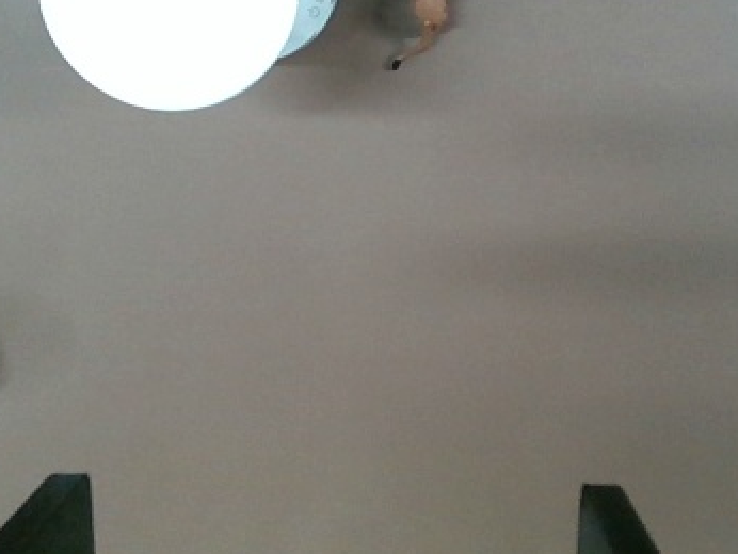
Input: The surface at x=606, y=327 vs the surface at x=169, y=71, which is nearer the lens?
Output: surface at x=169, y=71
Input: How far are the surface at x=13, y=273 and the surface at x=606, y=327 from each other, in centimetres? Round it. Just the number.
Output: 47
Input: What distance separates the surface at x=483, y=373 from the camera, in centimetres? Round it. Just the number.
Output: 66
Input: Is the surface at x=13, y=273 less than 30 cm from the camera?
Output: no
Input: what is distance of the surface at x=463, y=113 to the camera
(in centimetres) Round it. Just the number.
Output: 60
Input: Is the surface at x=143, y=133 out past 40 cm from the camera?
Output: yes
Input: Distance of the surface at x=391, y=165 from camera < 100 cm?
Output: yes
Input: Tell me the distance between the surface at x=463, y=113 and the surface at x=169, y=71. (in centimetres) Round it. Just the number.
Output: 28
